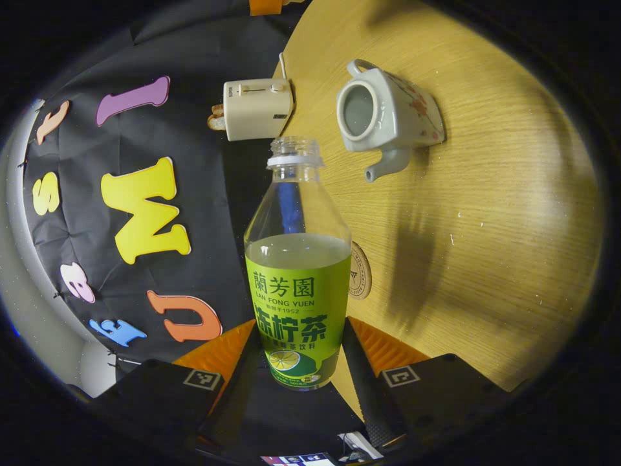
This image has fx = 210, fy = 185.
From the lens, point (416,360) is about 2.9 inches away.
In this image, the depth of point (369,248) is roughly 10.0 inches.
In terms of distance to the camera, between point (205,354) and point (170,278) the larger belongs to point (170,278).
